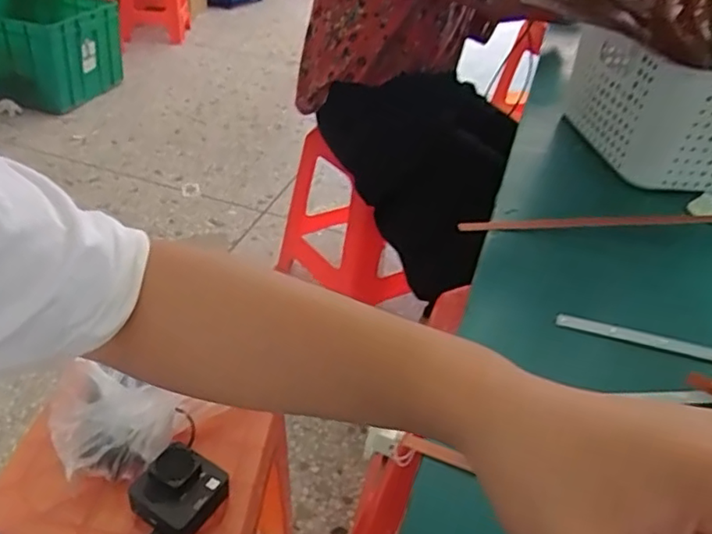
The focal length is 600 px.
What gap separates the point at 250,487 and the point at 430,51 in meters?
0.924

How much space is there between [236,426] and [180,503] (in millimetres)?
128

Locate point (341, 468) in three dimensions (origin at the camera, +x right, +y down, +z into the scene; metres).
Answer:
(-0.035, 0.411, 1.224)

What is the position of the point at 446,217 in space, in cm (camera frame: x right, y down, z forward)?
(18.7, -10.6, 134.6)

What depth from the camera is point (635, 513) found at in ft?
0.657

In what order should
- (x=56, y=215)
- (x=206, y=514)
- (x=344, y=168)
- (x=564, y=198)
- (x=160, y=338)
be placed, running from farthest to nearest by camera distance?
(x=344, y=168) > (x=564, y=198) > (x=206, y=514) > (x=160, y=338) > (x=56, y=215)

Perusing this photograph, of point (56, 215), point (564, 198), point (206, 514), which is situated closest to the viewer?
point (56, 215)

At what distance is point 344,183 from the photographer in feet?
7.303

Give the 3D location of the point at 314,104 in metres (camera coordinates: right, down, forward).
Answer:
(-0.098, -0.355, 1.326)

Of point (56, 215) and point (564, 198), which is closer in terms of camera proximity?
point (56, 215)

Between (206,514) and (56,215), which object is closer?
(56,215)

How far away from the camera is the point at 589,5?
0.621 meters

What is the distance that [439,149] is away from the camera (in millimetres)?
1237

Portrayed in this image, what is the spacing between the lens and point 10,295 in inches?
10.14

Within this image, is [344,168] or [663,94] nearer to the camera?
[663,94]

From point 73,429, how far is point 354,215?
1128 mm

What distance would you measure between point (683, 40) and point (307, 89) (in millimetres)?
871

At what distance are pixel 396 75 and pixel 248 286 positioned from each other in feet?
3.521

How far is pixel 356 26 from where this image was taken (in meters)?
1.219

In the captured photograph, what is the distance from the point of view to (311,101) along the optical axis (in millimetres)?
1350

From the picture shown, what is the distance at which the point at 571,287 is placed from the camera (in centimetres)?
58.3

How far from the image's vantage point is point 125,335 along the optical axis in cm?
31.7

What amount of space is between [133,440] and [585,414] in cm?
50.5
